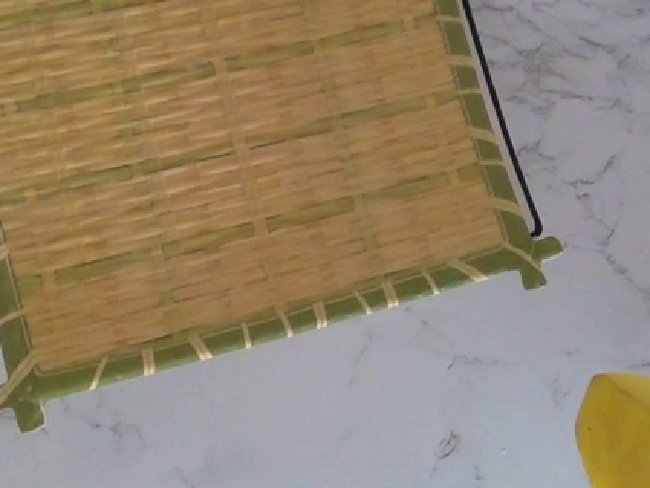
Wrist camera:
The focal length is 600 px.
Input: In this photo, does pixel x=173, y=257 lie less than 0.1 m from the point the shot was taken from?
Output: no
Input: What's the distance to pixel x=216, y=478 from the camera position?
Output: 0.256 m
Input: depth check: pixel x=554, y=271 beyond pixel x=3, y=107?
Output: yes
